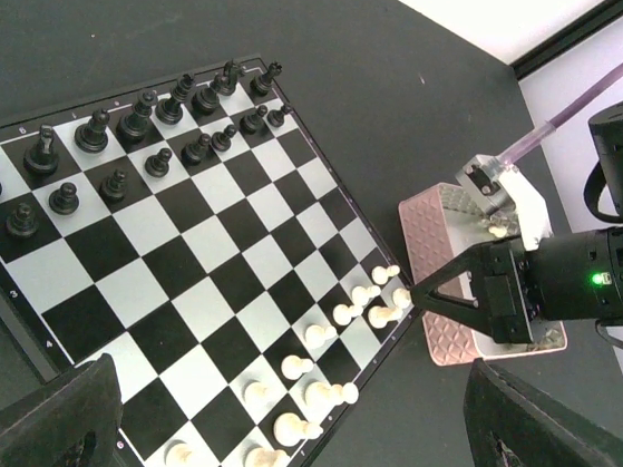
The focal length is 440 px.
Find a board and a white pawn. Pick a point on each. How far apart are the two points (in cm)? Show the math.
Board: at (196, 278), depth ≈ 28.5 cm
White pawn: at (291, 428), depth ≈ 27.3 cm
Gap in the image plane ≈ 11.2 cm
Depth gap = 28.5 − 27.3 = 1.2 cm
Total distance = √(gap in the image plane² + depth gap²) = √(11.2² + 1.2²) = 11.3 cm
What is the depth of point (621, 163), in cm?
22.9
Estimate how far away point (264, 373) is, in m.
0.288
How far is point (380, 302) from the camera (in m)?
0.373
